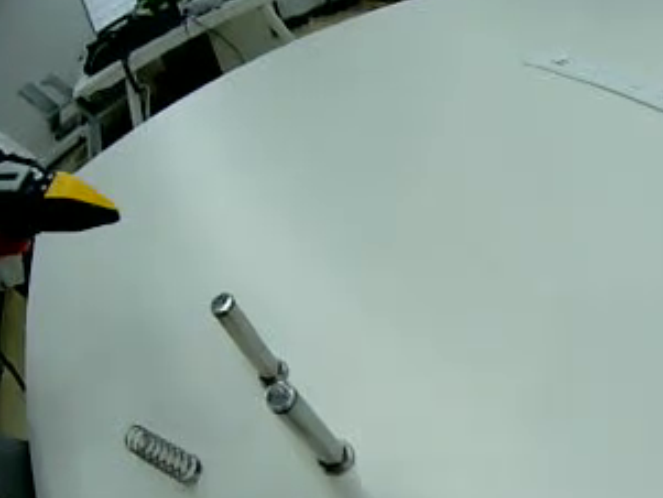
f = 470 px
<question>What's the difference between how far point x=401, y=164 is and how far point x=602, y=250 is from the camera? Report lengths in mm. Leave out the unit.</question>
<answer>124</answer>
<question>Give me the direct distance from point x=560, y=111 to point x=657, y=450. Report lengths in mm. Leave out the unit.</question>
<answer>305</answer>
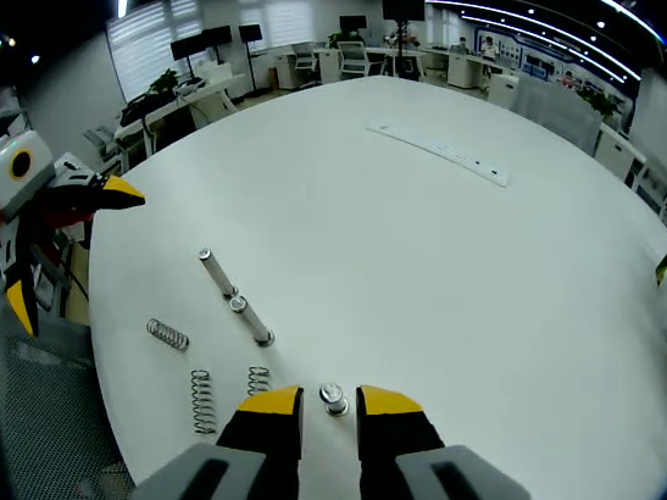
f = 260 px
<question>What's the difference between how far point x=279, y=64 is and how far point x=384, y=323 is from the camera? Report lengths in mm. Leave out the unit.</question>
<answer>3411</answer>
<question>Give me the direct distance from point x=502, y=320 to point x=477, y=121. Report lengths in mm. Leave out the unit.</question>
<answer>569</answer>
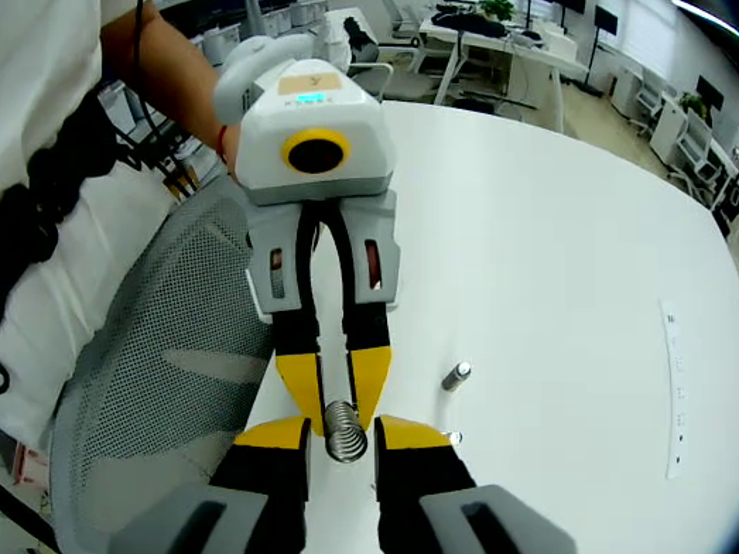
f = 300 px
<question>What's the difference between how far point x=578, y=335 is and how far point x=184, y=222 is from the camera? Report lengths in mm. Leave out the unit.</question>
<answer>51</answer>
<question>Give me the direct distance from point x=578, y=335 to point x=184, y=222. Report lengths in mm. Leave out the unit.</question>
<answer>478</answer>
